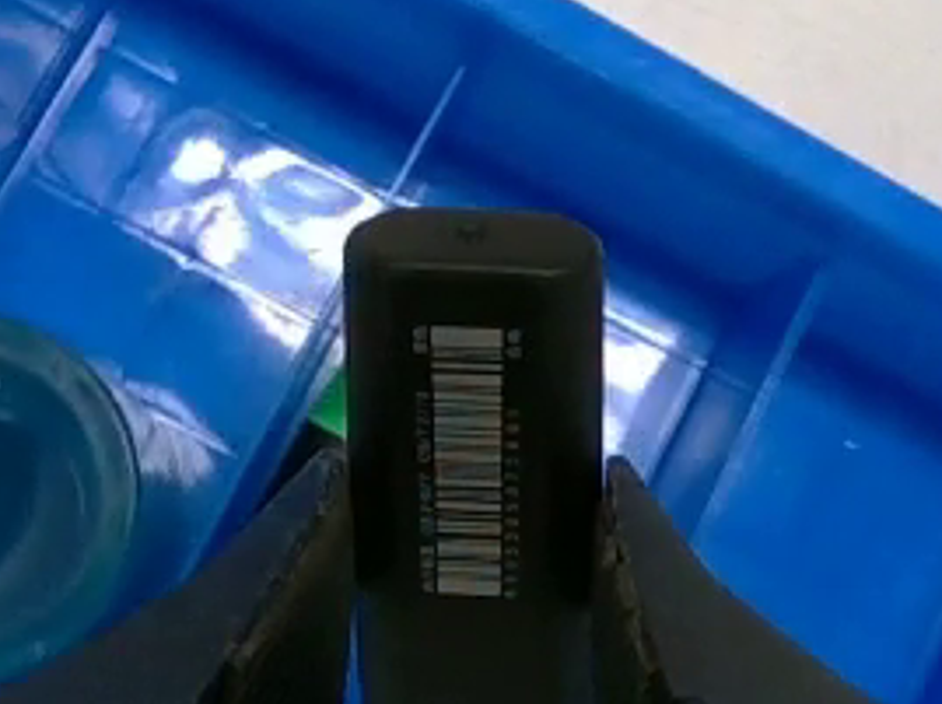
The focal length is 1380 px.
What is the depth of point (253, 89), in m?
0.317
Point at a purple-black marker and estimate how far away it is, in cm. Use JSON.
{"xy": [474, 309], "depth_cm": 12.9}
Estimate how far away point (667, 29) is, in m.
0.338
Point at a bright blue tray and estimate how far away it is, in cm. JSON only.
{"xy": [148, 54], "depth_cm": 31.3}
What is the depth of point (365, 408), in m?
0.136
